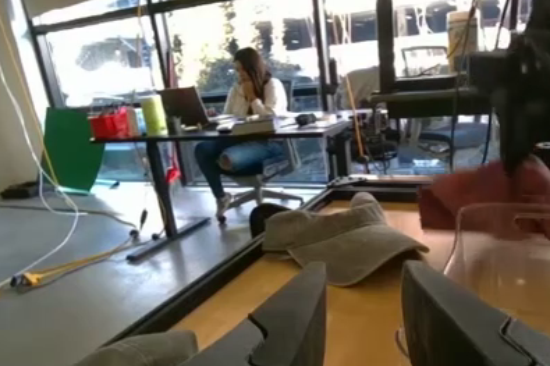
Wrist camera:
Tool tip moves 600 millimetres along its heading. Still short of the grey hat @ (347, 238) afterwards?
No
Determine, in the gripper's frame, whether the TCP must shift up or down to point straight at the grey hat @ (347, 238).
Down
